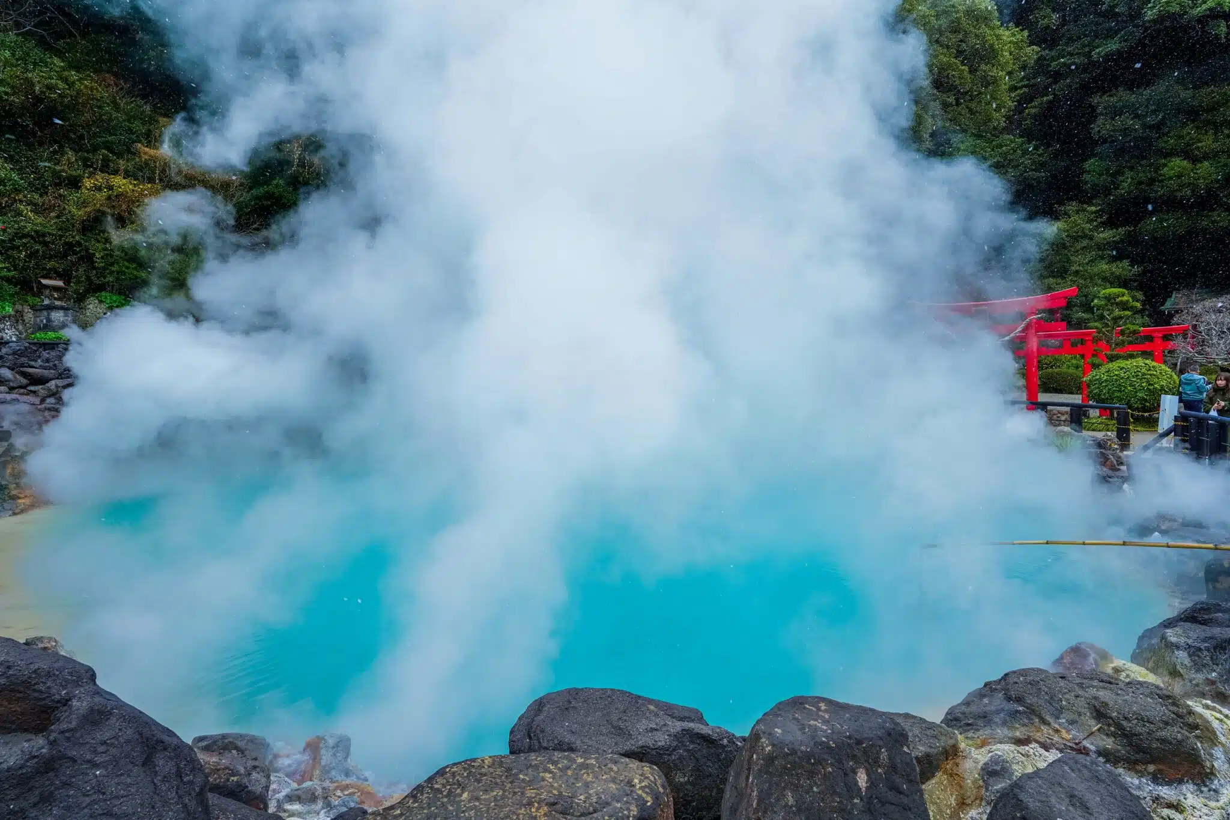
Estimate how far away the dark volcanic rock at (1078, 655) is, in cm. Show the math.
Endpoints: (1052, 661), (1112, 661)
Real size ≈ 26.6 cm
Size in the image = 1112 − 1052 = 60 px
Focal length ≈ 690 px
Distance from the camera = focal length × real size ÷ size in the image = 690 × 26.6 ÷ 60 = 305.9 cm
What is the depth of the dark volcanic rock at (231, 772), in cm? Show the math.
Endpoints: (191, 744), (269, 744)
Real size ≈ 25.3 cm
Size in the image = 269 − 191 = 78 px
Distance from the camera = focal length × real size ÷ size in the image = 690 × 25.3 ÷ 78 = 223.8 cm
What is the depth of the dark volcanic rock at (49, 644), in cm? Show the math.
Endpoints: (22, 642), (69, 653)
Real size ≈ 21.9 cm
Size in the image = √((69 − 22)² + (653 − 642)²) = 48 px
Distance from the camera = focal length × real size ÷ size in the image = 690 × 21.9 ÷ 48 = 314.8 cm
